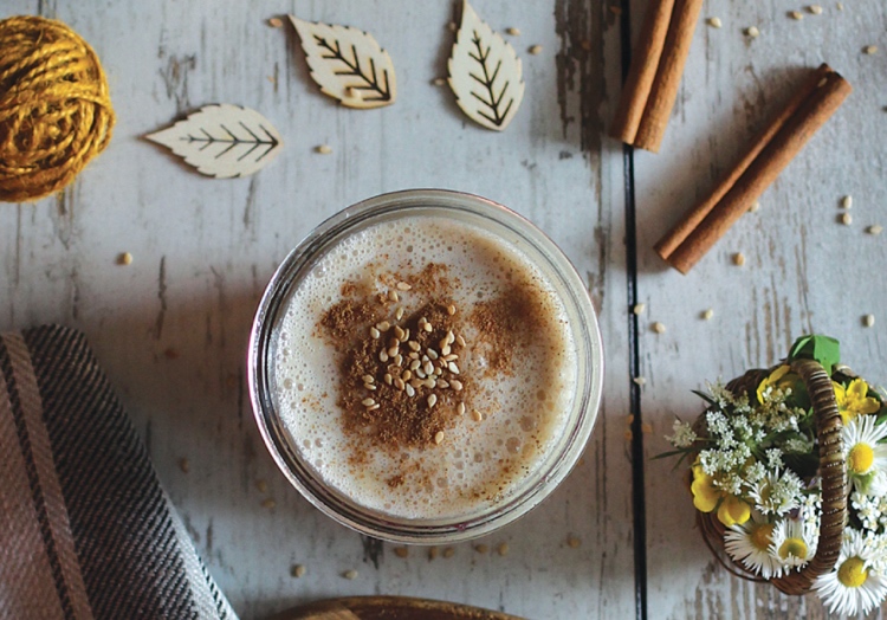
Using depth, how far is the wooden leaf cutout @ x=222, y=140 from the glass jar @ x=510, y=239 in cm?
~9.1 cm
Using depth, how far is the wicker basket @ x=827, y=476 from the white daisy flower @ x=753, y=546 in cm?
~3.4 cm
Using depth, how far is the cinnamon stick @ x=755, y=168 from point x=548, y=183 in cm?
~5.9 cm
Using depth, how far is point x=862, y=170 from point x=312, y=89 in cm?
~16.3 cm
